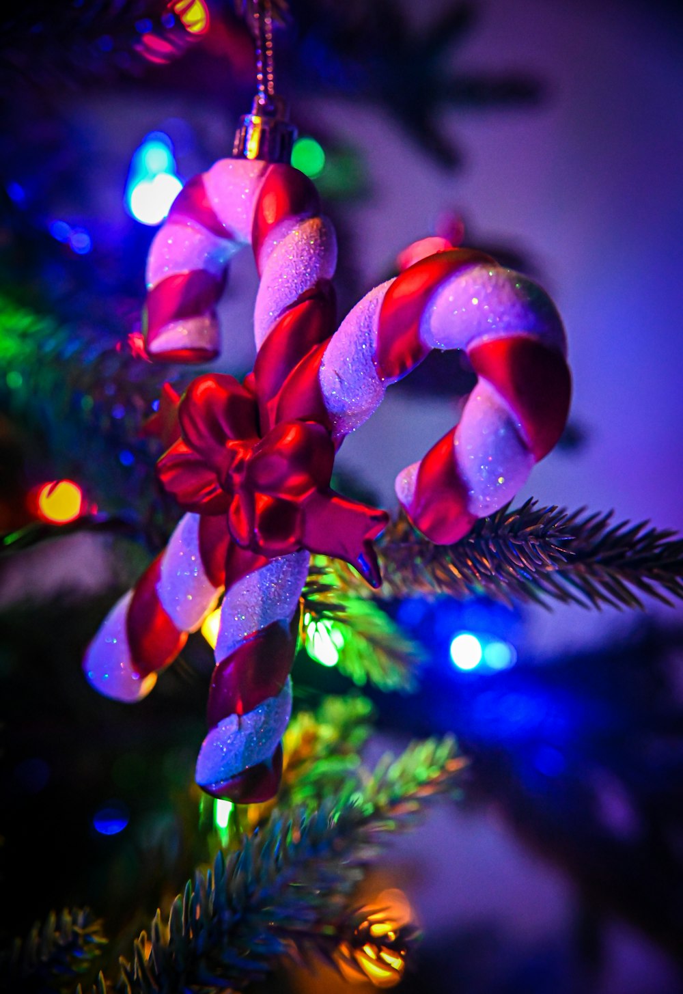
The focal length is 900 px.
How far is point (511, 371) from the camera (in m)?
0.118
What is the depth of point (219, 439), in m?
0.145
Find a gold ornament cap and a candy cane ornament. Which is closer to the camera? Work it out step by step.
Gold ornament cap: pixel (266, 131), depth ≈ 16.1 cm
Candy cane ornament: pixel (298, 443), depth ≈ 13.3 cm
Depths: 13.3 < 16.1
Closer to the camera: candy cane ornament
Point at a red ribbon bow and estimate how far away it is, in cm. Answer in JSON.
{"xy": [264, 479], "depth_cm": 13.3}
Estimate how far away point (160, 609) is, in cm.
16.0
